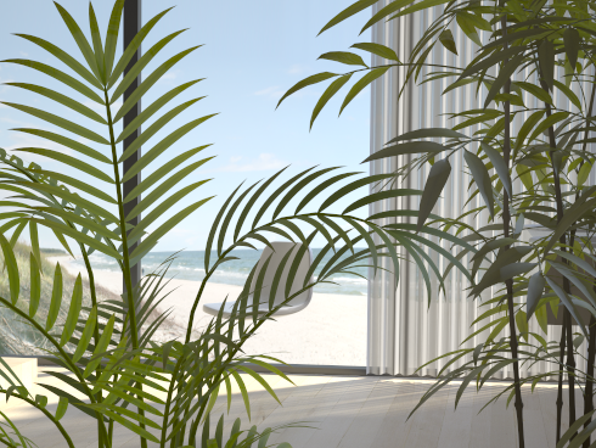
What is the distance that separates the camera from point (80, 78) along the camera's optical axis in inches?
602

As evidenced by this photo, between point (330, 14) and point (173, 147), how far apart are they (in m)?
2.96

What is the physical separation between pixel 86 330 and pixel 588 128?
74 cm

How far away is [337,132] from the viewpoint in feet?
51.3

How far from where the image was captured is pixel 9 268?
146 centimetres

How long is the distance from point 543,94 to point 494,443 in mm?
2674

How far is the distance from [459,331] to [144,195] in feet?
35.8

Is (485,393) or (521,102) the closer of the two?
(521,102)

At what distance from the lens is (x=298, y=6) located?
15.6m

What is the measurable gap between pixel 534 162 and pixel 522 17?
38 centimetres

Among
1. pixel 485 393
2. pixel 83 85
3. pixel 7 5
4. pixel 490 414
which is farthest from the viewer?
pixel 7 5

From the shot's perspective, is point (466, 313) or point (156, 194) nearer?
point (156, 194)

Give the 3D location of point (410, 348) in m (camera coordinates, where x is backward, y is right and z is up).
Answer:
(-5.16, 0.54, -0.60)

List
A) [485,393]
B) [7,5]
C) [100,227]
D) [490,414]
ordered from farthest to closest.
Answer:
[7,5] → [485,393] → [490,414] → [100,227]

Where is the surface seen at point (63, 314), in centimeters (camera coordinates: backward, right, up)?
(-1532, -326, -127)

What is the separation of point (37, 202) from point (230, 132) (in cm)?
286

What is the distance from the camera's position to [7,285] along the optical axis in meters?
15.0

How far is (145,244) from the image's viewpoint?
1.56 meters

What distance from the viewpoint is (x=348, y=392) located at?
4.88 m

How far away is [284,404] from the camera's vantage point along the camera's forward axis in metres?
4.60

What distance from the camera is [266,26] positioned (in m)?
15.6

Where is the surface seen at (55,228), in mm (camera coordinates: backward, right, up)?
(-1531, -337, -6)

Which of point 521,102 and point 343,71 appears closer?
point 521,102
